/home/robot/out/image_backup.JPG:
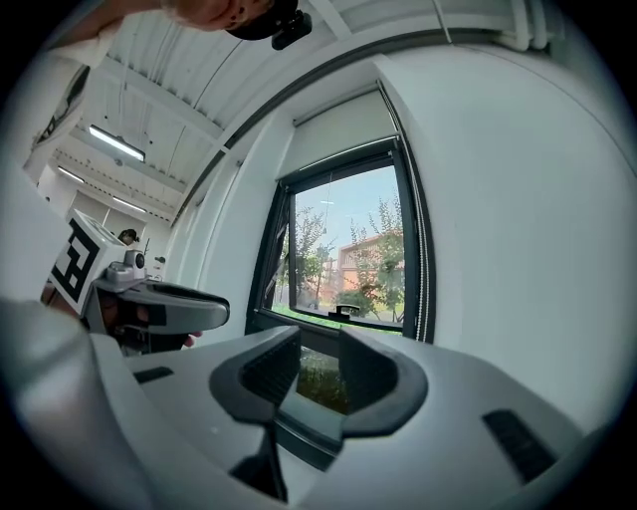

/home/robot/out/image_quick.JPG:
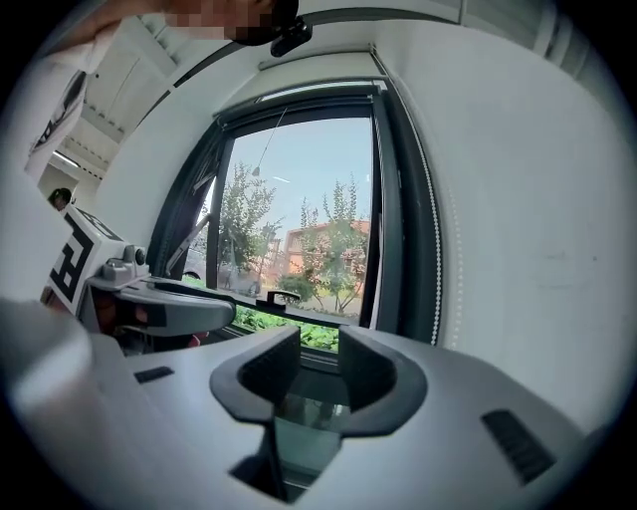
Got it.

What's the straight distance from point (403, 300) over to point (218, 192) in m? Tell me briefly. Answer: About 0.767 m apart.
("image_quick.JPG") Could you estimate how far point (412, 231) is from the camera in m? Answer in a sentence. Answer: The depth is 0.222 m.
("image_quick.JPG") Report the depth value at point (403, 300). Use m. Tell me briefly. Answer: Roughly 0.214 m from the viewpoint.
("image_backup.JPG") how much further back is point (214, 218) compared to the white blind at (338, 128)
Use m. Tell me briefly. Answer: About 0.607 m further away.
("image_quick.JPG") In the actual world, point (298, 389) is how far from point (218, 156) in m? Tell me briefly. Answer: About 0.870 m, straight-line.
